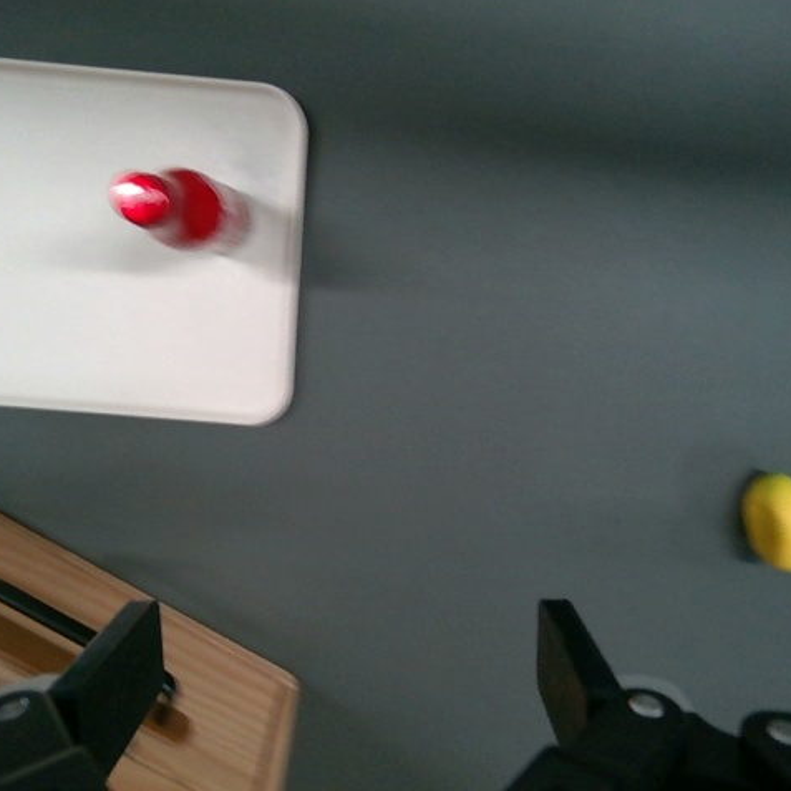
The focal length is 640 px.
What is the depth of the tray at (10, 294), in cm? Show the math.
True size ≈ 27.2 cm
Opposite edges: (53, 410), (80, 68)
Size in pixels = √((80 − 53)² + (410 − 68)²) = 343 px
Distance = focal length × true size ÷ size in pixels = 640 × 27.2 ÷ 343 = 50.8 cm
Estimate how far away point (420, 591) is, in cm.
58.1
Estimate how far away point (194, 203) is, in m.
0.36
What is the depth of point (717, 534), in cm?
58.0
